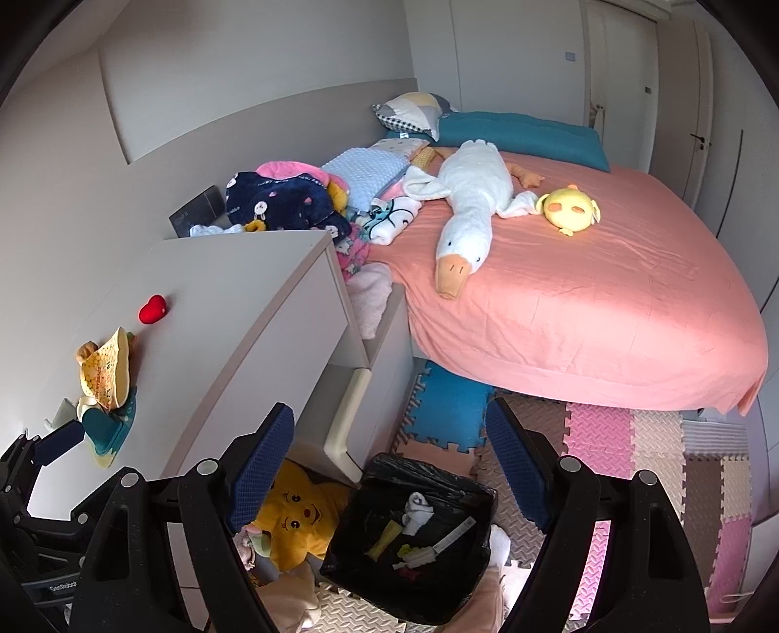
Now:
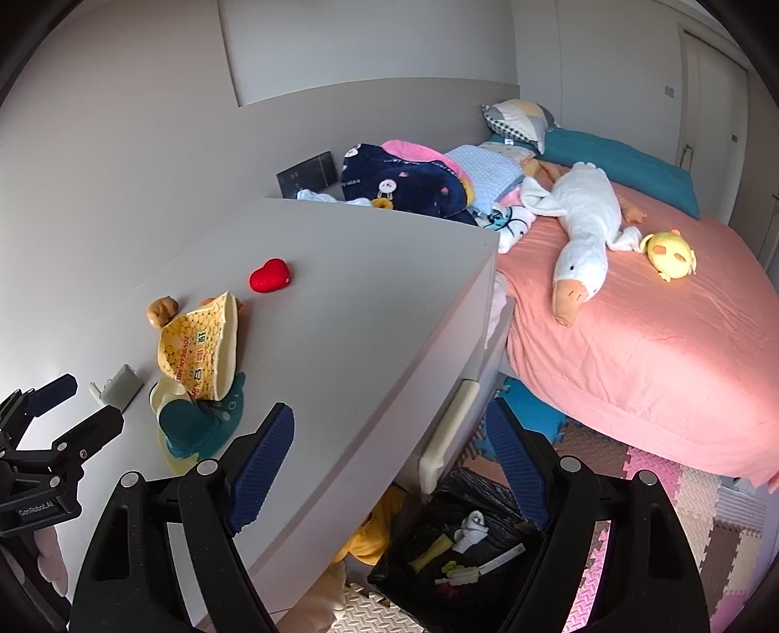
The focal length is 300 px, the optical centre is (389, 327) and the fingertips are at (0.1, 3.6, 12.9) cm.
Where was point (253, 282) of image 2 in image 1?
[141, 316]
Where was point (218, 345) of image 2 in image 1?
[115, 367]
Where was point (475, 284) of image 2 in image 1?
[303, 282]
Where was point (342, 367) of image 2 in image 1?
[191, 369]
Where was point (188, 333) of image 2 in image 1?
[100, 364]
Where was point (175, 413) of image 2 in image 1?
[92, 420]
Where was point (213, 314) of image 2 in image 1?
[113, 346]
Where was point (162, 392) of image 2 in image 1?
[81, 405]
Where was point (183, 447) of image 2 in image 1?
[103, 446]
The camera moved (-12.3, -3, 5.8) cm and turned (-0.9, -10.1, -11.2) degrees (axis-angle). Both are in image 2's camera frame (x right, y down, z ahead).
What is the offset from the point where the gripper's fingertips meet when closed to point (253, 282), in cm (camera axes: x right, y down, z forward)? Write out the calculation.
Same point in image 1: (141, 316)
Lens distortion: too large to triangulate
Depth by eye ≈ 30.3 cm
Right of the camera ≈ -15.0 cm
Down from the camera ≈ -5.0 cm
From the fingertips = (right, down, depth) − fingertips = (-15.0, -5.0, 30.3) − (0.1, 3.6, 12.9) = (-15.1, -8.6, 17.4) cm
Is that point where the fingertips would close? no
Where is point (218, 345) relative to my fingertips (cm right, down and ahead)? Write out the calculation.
Same point in image 1: (115, 367)
Lens distortion: too large to triangulate
Depth by eye ≈ 22.1 cm
Right of the camera ≈ -14.2 cm
Down from the camera ≈ 1.5 cm
From the fingertips = (right, down, depth) − fingertips = (-14.2, 1.5, 22.1) − (0.1, 3.6, 12.9) = (-14.3, -2.1, 9.2) cm
Is that point where the fingertips would close? no
